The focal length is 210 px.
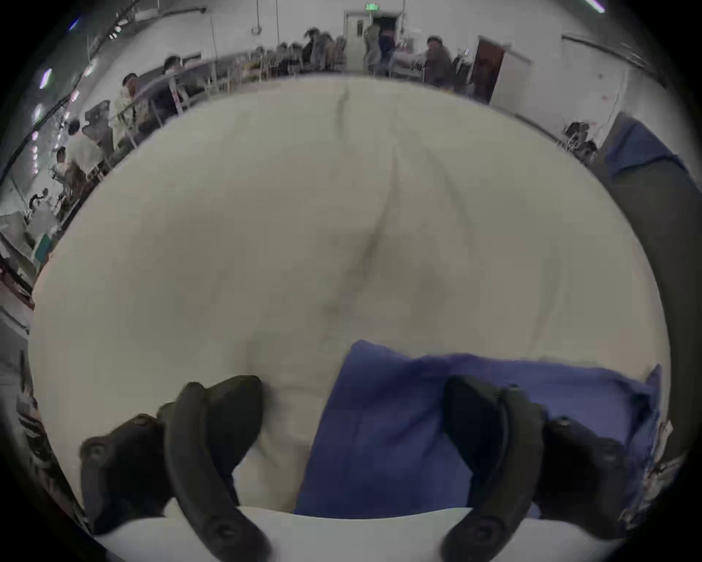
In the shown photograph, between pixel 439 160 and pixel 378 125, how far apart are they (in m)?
0.124

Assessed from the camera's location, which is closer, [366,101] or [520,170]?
[520,170]

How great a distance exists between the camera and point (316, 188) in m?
0.177

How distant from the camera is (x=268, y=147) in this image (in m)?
0.223

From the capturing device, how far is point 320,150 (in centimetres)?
21.4

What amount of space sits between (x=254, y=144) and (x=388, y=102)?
0.319 m

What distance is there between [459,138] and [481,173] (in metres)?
0.118

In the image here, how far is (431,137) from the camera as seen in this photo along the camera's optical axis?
0.252 meters

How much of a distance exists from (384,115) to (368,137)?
0.412ft

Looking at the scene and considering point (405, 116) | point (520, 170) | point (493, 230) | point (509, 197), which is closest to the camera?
point (493, 230)

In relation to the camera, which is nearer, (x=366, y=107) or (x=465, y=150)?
(x=465, y=150)

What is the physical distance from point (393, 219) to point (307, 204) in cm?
7.4

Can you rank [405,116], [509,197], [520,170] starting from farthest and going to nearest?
1. [405,116]
2. [520,170]
3. [509,197]

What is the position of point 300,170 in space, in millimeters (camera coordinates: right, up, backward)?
(-52, 115, -192)

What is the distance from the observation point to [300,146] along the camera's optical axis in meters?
0.220

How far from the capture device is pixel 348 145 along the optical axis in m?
0.220

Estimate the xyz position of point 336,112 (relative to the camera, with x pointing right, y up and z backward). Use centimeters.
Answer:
(-2.7, 30.2, -29.3)

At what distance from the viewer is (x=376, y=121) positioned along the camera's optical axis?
27.1 centimetres

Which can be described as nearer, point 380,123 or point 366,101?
point 380,123

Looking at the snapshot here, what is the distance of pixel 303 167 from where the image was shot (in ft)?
0.638

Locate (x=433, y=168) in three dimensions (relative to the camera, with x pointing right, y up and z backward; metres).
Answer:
(0.093, 0.129, -0.203)

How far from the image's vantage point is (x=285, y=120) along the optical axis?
275mm

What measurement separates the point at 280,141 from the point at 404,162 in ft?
0.552
